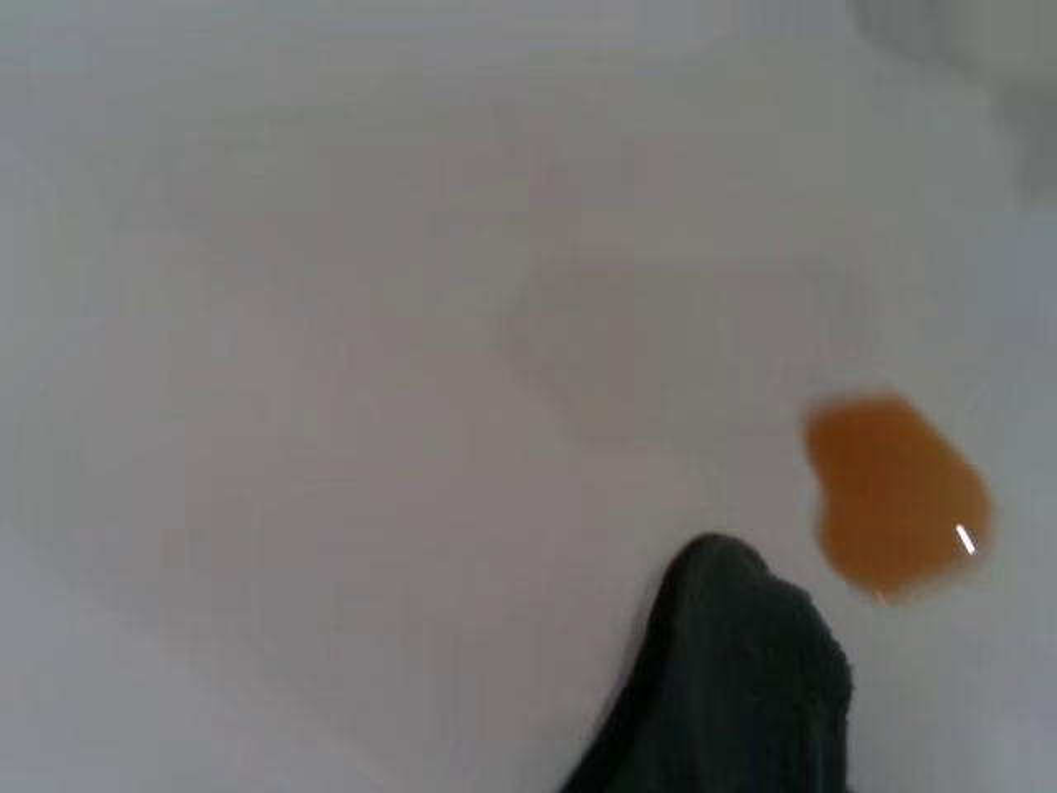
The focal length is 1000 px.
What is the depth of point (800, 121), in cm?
34.2
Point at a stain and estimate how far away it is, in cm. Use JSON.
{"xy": [892, 486], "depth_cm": 26.5}
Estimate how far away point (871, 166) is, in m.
0.330
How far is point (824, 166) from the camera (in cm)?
33.1
